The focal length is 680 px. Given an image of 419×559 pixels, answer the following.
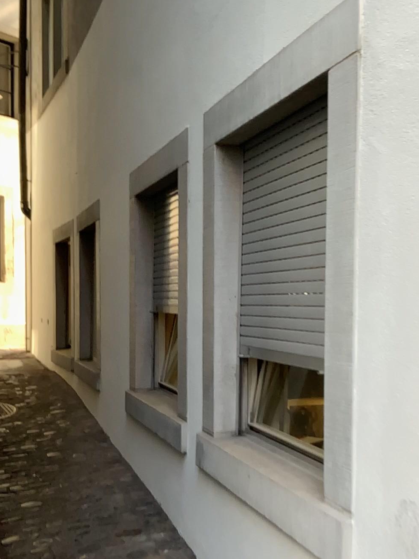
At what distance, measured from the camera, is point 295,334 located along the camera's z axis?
2.24 meters

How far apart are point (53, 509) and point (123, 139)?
2.27m

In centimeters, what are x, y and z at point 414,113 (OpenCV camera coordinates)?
(44, -35, 148)

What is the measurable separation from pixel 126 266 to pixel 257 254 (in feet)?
5.87

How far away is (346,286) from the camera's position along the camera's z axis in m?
1.73

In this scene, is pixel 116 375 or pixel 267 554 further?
pixel 116 375

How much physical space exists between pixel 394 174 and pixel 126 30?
10.7ft

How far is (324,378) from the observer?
1.80 metres

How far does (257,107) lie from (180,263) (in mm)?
1022

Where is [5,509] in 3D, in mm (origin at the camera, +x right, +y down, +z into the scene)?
(-1030, 1159, 3391)

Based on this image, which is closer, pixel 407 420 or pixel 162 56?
pixel 407 420

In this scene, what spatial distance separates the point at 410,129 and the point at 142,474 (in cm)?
273

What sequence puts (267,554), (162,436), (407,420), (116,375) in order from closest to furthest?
(407,420) < (267,554) < (162,436) < (116,375)

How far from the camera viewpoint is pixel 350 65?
5.67 ft

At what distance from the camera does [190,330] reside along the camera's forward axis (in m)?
2.97

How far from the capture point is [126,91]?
14.2 feet

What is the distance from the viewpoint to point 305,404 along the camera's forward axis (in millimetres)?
2336

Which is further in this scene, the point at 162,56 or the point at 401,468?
the point at 162,56

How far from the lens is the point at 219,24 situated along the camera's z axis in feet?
8.94

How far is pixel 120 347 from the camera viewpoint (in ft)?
14.2

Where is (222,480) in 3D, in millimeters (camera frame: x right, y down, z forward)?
(49, 771, 2568)

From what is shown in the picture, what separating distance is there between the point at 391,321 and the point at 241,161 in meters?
1.32

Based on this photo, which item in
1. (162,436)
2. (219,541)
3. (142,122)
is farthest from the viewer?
(142,122)
